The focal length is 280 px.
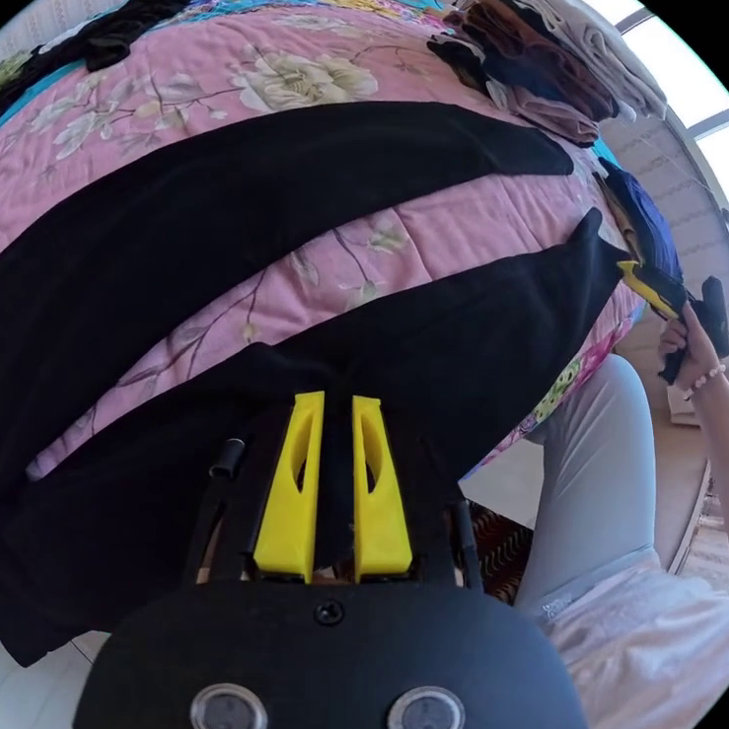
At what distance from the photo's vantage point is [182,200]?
7.42 inches

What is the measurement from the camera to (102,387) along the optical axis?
0.148 m

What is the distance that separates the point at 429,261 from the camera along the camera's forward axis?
0.254 m

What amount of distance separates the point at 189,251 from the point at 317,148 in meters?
0.165

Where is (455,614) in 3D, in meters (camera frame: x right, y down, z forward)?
(0.020, 0.050, 0.041)

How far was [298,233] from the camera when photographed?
0.219m

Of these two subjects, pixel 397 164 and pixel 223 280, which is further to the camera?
pixel 397 164

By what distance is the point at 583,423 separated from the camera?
38.9 centimetres

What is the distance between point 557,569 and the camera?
0.275 meters

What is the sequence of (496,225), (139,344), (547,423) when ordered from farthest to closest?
(547,423) > (496,225) > (139,344)

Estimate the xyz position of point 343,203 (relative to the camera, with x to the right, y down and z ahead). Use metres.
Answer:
(-0.017, -0.149, 0.234)

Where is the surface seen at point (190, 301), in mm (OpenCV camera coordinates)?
(-131, -51, 185)

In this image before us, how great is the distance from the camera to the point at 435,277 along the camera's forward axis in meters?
0.253

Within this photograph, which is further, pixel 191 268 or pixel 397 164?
pixel 397 164

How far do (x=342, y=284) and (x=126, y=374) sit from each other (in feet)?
0.615

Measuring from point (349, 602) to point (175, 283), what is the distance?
229mm

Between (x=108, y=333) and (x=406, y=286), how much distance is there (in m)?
0.250

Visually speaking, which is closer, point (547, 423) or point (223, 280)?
point (223, 280)

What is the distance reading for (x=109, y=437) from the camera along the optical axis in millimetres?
148

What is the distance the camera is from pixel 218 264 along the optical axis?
0.195 metres

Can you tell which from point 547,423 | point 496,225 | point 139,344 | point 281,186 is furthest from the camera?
point 547,423

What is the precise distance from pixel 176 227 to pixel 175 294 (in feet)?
0.207

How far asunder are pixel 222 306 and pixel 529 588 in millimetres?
536
